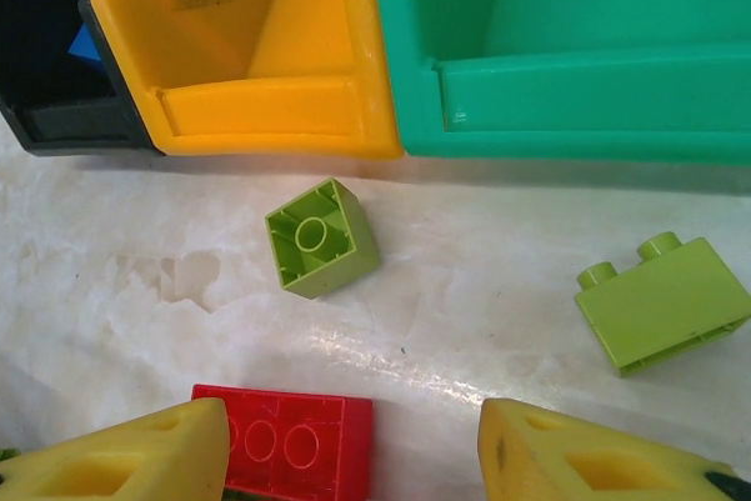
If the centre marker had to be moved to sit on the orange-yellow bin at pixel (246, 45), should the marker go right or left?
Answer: left
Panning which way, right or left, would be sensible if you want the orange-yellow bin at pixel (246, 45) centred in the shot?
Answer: left
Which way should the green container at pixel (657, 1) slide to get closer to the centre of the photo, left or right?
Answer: left
